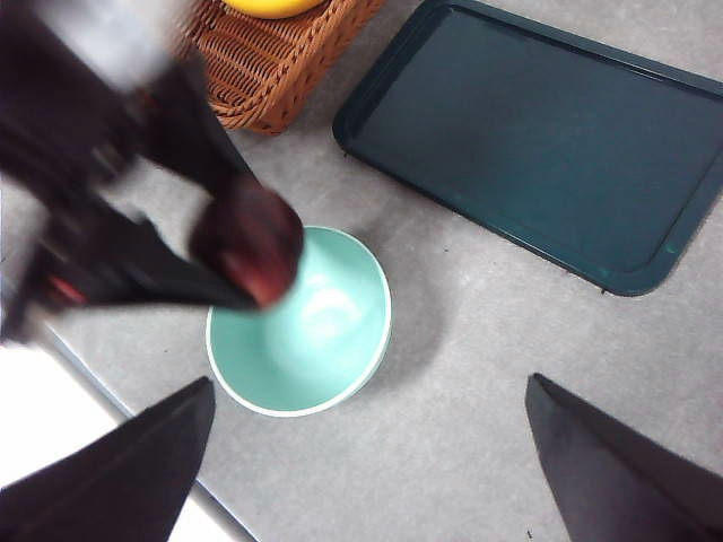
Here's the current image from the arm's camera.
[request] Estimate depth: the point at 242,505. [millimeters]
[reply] 335 millimeters.
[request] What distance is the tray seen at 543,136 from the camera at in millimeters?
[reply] 367 millimeters.
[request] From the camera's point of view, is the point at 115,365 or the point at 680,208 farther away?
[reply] The point at 115,365.
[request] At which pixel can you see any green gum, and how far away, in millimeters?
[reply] I'd need a view that shows the green gum, and this one doesn't.
